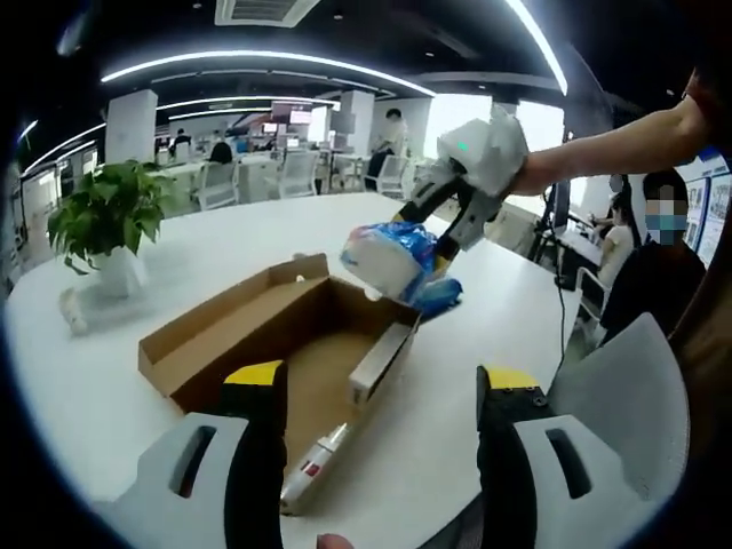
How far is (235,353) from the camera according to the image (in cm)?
22.4

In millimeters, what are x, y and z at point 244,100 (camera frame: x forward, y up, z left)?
(4589, 4357, 3487)

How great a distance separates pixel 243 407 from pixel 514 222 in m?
2.539

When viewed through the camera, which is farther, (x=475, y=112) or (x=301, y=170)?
(x=475, y=112)

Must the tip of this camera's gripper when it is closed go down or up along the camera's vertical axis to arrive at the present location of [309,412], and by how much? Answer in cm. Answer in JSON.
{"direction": "down", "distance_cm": 12.9}

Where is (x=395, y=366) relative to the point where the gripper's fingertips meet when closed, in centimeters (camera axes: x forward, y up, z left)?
(16.8, -7.9, -2.7)

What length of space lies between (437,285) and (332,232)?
43.2 centimetres

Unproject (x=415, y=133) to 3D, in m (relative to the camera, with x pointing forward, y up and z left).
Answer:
(5.674, 3.476, -1.037)

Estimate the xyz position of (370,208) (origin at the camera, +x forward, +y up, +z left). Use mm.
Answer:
(1044, 247, 28)

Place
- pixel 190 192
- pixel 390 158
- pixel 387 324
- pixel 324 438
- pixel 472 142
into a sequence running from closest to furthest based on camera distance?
pixel 472 142
pixel 324 438
pixel 387 324
pixel 190 192
pixel 390 158

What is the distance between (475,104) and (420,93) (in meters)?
1.566

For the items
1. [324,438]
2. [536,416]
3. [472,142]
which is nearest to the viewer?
[536,416]

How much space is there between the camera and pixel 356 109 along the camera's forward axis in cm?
560.4

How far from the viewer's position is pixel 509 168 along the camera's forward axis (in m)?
0.181

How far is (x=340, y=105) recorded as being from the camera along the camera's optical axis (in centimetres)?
570.9

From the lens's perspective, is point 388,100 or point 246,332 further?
point 388,100

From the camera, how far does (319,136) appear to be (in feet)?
17.028

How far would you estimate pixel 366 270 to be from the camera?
246 millimetres

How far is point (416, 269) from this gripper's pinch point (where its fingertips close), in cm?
11.6

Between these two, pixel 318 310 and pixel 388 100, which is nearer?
pixel 318 310

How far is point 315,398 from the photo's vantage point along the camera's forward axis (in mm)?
268

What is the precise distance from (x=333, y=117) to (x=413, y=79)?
2.767m

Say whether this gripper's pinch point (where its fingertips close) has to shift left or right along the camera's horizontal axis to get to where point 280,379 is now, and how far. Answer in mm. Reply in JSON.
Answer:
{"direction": "left", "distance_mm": 40}

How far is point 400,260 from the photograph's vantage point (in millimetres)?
225

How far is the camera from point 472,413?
0.873 ft

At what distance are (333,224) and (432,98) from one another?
6116 millimetres

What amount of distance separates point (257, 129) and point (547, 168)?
6959 mm
